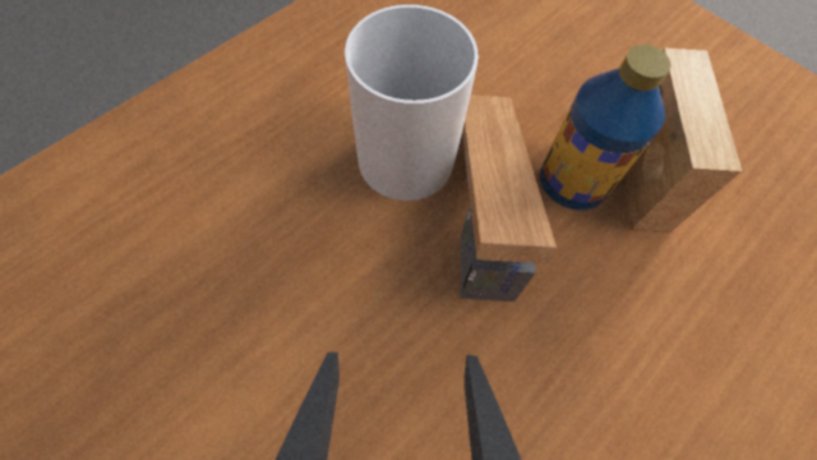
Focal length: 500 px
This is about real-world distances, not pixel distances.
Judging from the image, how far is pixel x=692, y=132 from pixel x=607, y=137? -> 6.8 cm.
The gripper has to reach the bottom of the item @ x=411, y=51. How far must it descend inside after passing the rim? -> 13.3 cm.
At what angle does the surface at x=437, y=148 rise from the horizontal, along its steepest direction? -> 89°.
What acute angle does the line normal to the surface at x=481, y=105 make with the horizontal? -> 65°.
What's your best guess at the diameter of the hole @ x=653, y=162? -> 3.6 cm.
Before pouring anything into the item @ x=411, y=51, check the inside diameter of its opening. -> 9.1 cm.
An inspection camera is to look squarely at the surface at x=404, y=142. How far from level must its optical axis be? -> 1°.
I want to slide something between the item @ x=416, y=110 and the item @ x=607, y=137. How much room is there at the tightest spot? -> 8.1 cm.
